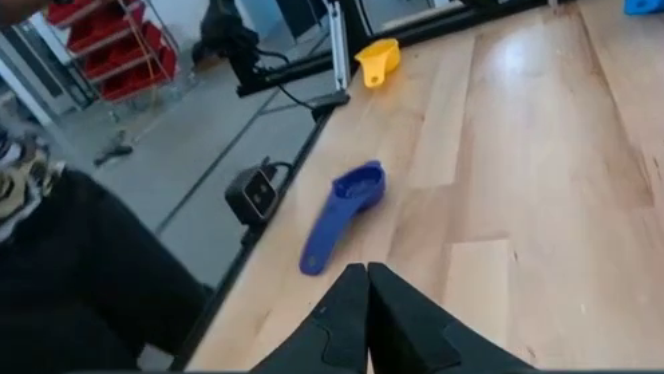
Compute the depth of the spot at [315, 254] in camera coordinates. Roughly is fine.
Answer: 0.38 metres
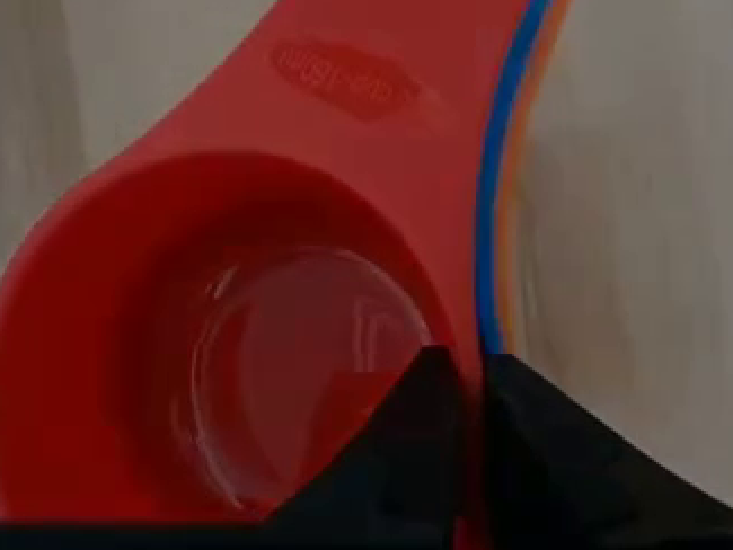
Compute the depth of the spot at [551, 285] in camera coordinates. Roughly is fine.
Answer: 0.18 metres
